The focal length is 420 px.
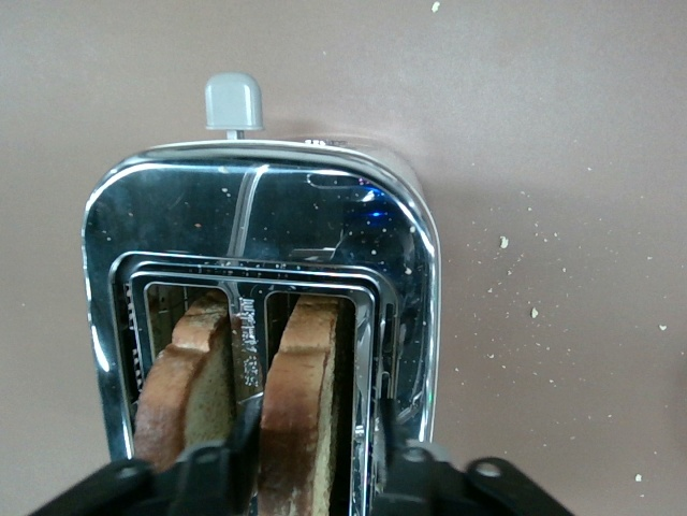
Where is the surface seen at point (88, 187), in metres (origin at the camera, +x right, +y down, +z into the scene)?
(-0.224, -0.065, 0.358)

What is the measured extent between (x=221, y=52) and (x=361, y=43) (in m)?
0.106

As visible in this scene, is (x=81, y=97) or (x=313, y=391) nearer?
(x=313, y=391)

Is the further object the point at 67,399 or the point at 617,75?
the point at 67,399

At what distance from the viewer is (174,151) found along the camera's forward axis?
0.158 meters

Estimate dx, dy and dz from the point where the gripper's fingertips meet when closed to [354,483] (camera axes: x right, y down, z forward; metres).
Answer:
(0.014, 0.038, 0.024)

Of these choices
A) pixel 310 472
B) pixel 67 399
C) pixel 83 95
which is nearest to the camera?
pixel 310 472

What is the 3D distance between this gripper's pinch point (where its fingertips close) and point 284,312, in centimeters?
4.6

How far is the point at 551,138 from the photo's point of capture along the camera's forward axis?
11.94 inches

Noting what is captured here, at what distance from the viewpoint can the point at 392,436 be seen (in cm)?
13.0

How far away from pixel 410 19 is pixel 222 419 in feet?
0.929

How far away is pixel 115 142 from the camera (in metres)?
0.343

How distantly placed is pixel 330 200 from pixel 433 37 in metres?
0.210

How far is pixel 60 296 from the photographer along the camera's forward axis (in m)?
0.392

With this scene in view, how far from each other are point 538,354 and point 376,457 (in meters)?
0.225

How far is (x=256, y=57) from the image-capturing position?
312 mm

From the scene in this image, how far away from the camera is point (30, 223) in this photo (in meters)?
0.374

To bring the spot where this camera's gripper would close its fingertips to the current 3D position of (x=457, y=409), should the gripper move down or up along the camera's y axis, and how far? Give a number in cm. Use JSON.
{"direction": "down", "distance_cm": 7.0}

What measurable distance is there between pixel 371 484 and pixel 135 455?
0.332 ft

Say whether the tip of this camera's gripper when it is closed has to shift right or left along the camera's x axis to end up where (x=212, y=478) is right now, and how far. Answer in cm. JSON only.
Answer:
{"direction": "left", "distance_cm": 2.4}

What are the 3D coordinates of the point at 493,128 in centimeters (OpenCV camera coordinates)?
(10.8, -9.9, 30.6)

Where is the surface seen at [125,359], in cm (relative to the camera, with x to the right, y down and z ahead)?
(-9.8, 4.3, 18.2)

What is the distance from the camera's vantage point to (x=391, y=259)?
15.4cm

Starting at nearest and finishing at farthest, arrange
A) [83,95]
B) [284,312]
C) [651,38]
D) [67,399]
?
1. [284,312]
2. [651,38]
3. [83,95]
4. [67,399]

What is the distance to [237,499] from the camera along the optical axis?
0.126 metres

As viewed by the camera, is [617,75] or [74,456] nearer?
[617,75]

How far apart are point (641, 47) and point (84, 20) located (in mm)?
407
